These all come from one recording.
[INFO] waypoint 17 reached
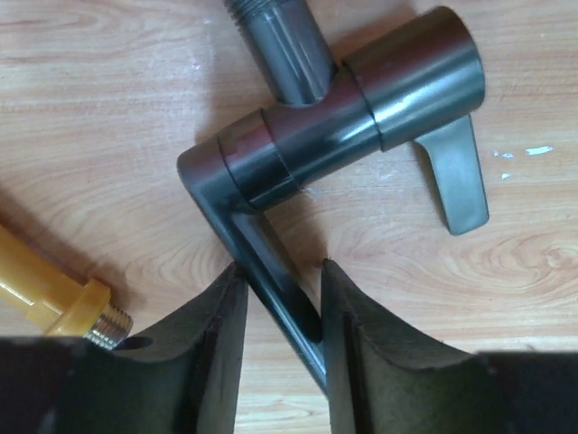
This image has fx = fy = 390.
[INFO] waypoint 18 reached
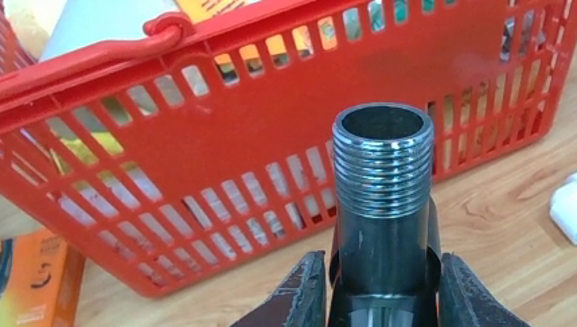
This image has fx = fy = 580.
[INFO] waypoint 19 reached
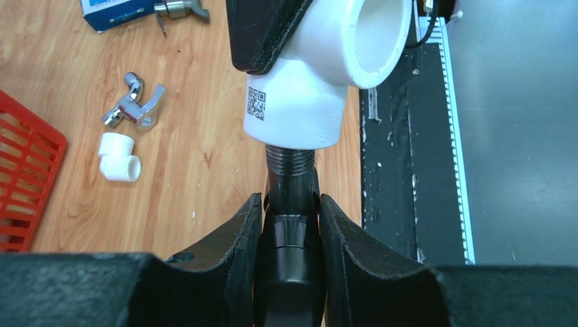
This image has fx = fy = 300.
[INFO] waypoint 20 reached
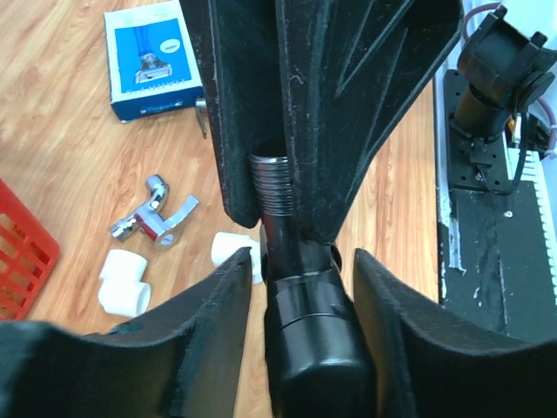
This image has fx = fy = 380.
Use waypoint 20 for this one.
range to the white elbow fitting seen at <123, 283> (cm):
36.3
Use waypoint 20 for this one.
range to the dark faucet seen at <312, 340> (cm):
8.6
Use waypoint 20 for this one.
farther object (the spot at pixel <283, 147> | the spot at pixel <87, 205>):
spot at pixel <87, 205>
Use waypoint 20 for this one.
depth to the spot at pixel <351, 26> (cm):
8.6
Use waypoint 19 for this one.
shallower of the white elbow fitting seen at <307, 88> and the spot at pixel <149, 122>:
white elbow fitting seen at <307, 88>
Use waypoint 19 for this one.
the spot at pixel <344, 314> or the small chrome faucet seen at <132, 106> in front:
spot at pixel <344, 314>
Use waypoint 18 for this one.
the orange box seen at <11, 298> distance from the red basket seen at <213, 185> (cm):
22.3
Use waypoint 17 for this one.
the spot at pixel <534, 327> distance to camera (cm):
17.1
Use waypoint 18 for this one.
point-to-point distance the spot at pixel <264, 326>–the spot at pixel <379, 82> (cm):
30.6
